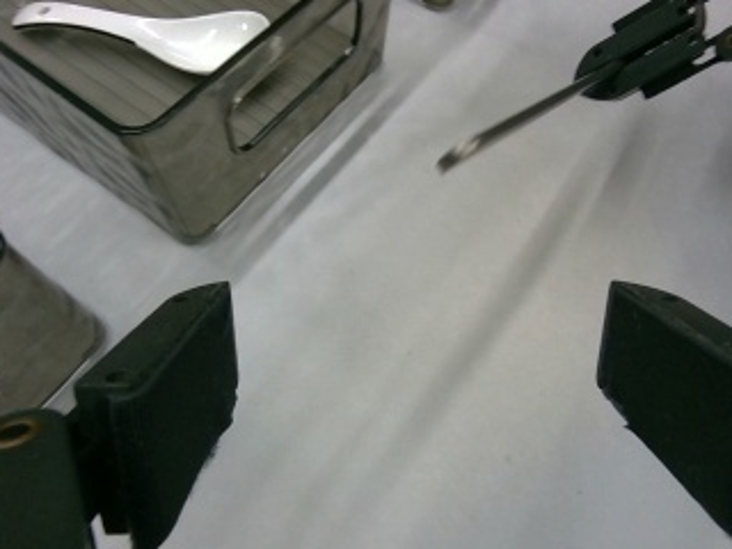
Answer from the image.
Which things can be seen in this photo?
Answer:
The photo shows translucent grey containers, a white spoon, dark gripper parts and a slender metal object on a pale surface.
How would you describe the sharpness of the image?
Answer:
The image is somewhat soft and grainy, with limited fine detail.
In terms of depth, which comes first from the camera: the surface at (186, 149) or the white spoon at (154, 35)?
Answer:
surface at (186, 149)
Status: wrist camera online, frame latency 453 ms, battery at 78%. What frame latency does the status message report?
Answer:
453 ms
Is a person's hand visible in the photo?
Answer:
No, it is not.
